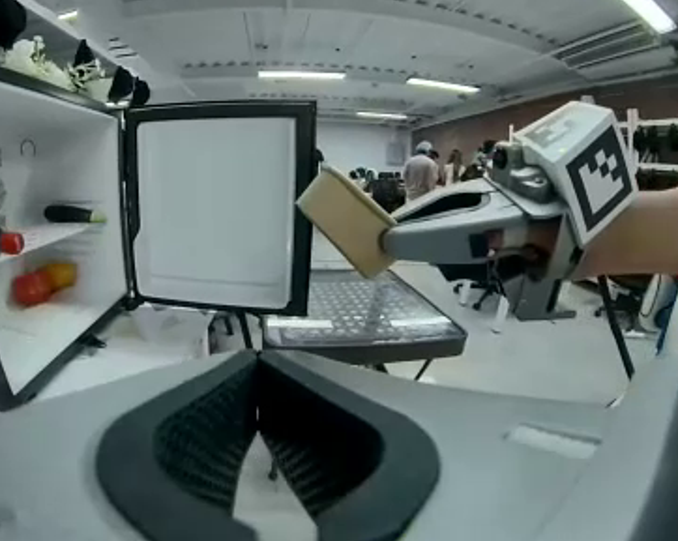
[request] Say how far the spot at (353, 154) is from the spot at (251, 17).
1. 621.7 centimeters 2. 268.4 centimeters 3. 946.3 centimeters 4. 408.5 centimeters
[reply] 2. 268.4 centimeters
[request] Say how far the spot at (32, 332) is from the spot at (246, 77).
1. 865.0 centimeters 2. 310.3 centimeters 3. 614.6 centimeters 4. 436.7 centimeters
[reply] 4. 436.7 centimeters
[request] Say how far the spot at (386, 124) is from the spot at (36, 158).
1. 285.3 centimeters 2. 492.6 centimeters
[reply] 2. 492.6 centimeters
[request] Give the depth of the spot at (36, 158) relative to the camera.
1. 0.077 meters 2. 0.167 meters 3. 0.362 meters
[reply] 3. 0.362 meters
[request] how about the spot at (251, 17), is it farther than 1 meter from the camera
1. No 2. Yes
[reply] 2. Yes
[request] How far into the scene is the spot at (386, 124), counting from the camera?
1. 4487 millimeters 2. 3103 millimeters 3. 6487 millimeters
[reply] 1. 4487 millimeters
